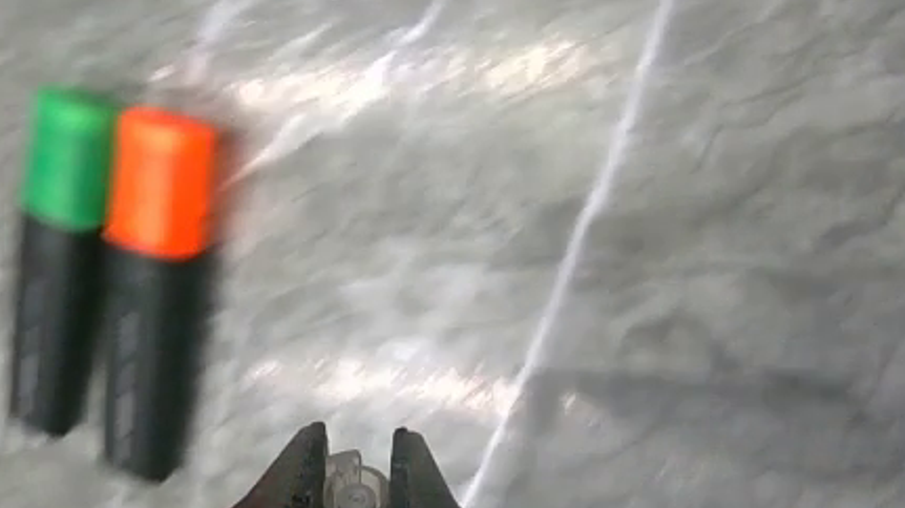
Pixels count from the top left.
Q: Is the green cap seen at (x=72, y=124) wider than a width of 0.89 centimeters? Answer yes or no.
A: yes
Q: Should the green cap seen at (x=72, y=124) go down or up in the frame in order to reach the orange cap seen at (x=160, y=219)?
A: down
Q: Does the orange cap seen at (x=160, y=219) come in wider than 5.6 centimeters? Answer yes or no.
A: no
